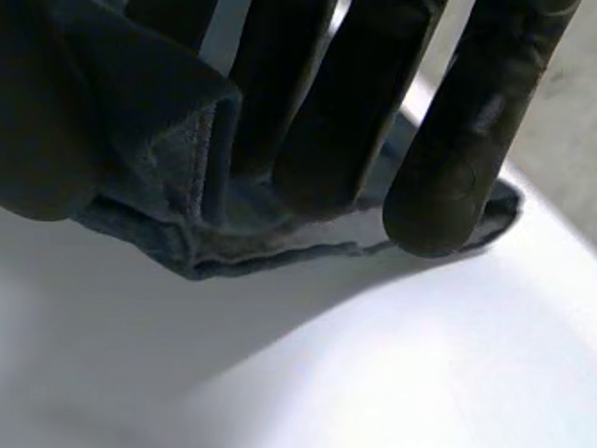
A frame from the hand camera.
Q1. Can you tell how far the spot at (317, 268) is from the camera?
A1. Around 32.5 centimetres.

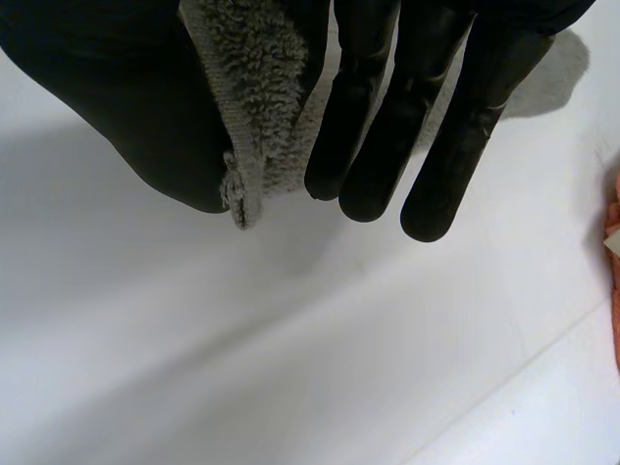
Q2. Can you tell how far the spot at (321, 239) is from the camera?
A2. Around 21.7 centimetres.

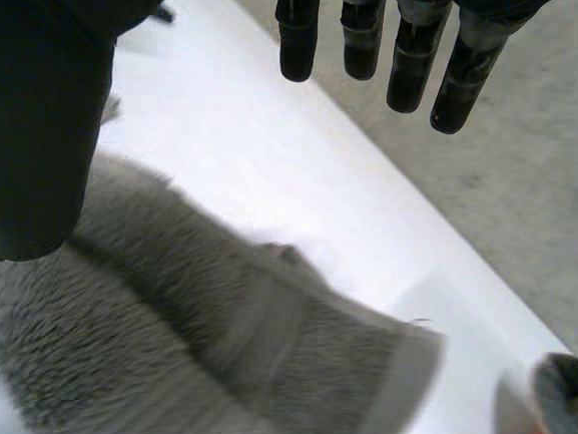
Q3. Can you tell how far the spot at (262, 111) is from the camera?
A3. Around 50.9 centimetres.

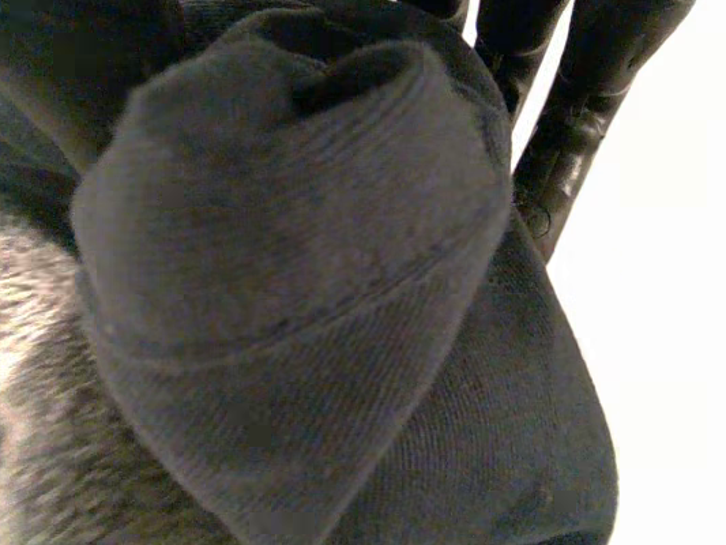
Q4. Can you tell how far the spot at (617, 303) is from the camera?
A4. Around 51.9 centimetres.

